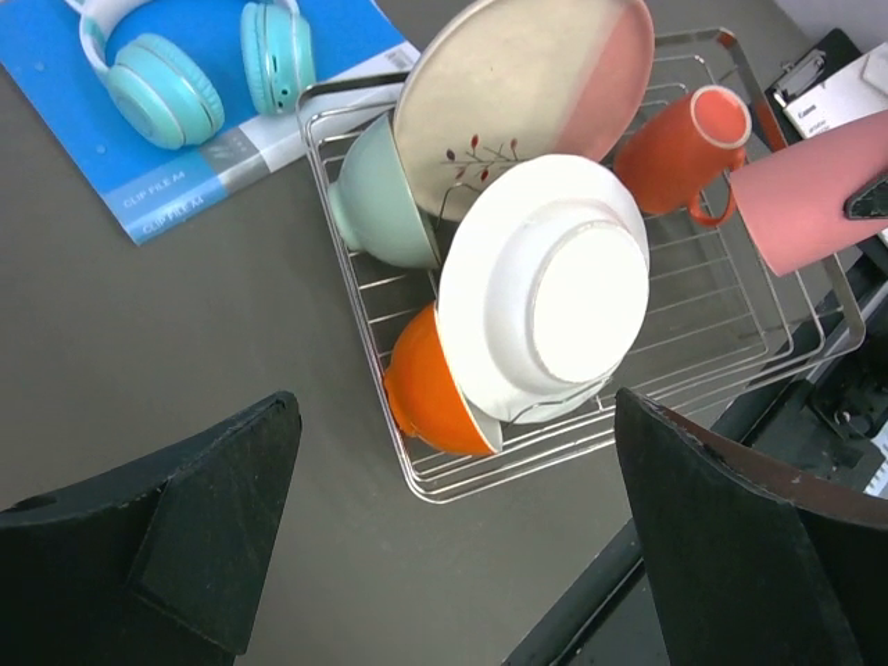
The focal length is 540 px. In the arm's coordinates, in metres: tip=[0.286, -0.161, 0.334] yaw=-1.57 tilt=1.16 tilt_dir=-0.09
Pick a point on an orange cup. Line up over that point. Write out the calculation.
Orange cup: pixel (695, 139)
Going straight down, the gripper lands at: (384, 459)
Error right in the picture: about 0.231 m
Error up in the picture: about 0.248 m
Picture right, in the arm's axes = (cos(yaw), sin(yaw)) = (cos(-1.57), sin(-1.57)) = (0.001, -1.000)
Picture up, in the arm's axes = (-sin(yaw), cos(yaw)) = (1.000, 0.001)
Move = error right * picture right + error up * picture up = 0.231 * (0.001, -1.000) + 0.248 * (1.000, 0.001) = (0.248, -0.231) m
Goal = tip + move = (0.286, -0.161) + (0.248, -0.231) = (0.534, -0.392) m
Distance to move = sqrt(0.248^2 + (-0.231)^2) = 0.339 m
Lined up before the move (within 0.02 m)? 0.339 >= 0.02, so no
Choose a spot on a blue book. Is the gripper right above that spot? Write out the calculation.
Blue book: pixel (153, 188)
Going straight down, the gripper lands at: (384, 459)
Error right in the picture: about -0.201 m
Error up in the picture: about 0.214 m
Picture right, in the arm's axes = (cos(yaw), sin(yaw)) = (cos(-1.57), sin(-1.57)) = (0.001, -1.000)
Picture up, in the arm's axes = (-sin(yaw), cos(yaw)) = (1.000, 0.001)
Move = error right * picture right + error up * picture up = -0.201 * (0.001, -1.000) + 0.214 * (1.000, 0.001) = (0.214, 0.201) m
Goal = tip + move = (0.286, -0.161) + (0.214, 0.201) = (0.500, 0.040) m
Distance to move = sqrt(0.214^2 + 0.201^2) = 0.294 m
Lined up (within 0.02 m)? 0.294 >= 0.02, so no
